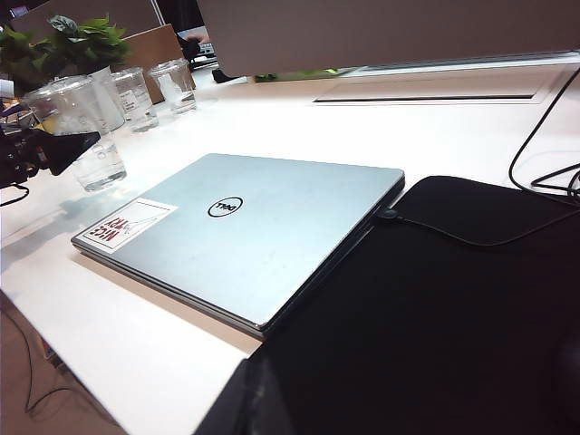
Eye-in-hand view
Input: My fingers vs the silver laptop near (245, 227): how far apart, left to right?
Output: left: 4.6 centimeters
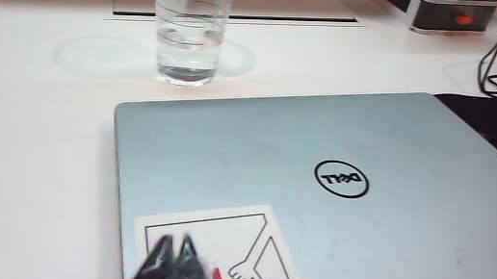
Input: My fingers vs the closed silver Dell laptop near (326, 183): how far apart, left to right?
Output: right: 8.6 centimeters
